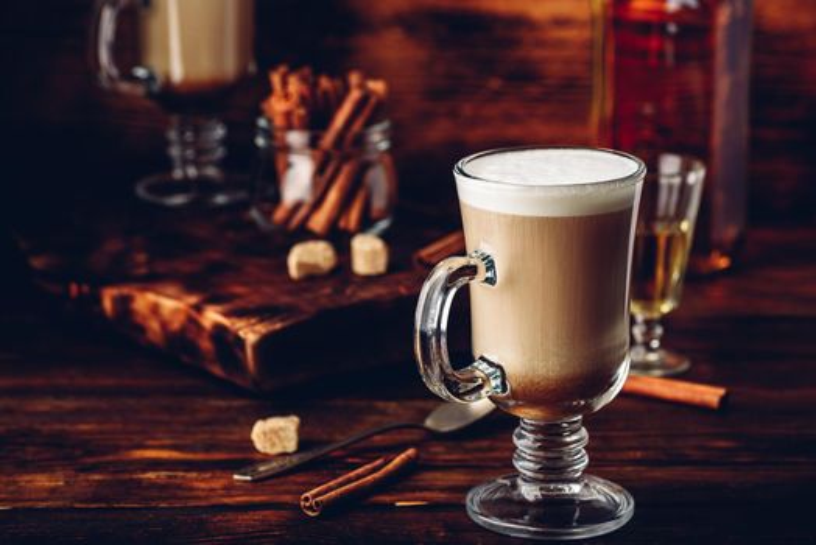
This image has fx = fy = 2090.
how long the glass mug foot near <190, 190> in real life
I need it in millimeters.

Approx. 63 mm.

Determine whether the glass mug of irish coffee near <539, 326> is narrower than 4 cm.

No.

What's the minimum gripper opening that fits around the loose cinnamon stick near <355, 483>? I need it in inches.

Approx. 0.4 in.

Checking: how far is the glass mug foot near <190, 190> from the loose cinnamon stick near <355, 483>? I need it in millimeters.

Approx. 383 mm.

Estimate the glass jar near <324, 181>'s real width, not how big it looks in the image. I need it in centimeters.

Approx. 7.3 cm.

